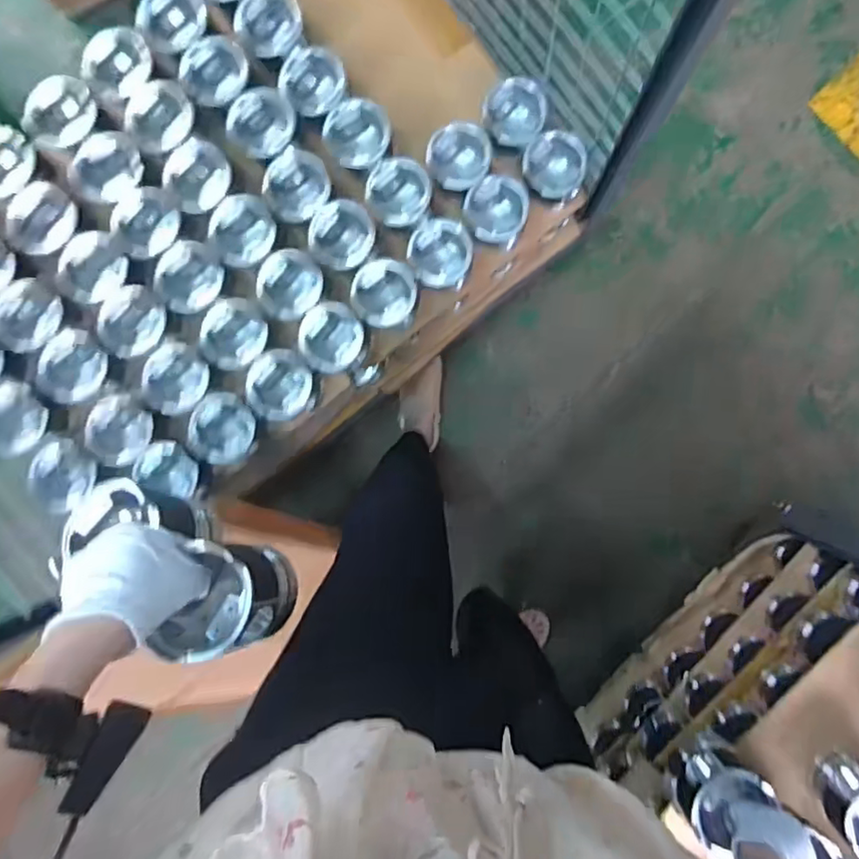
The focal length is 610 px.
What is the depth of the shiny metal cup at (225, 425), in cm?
96.3
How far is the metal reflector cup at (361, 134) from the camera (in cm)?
95.8
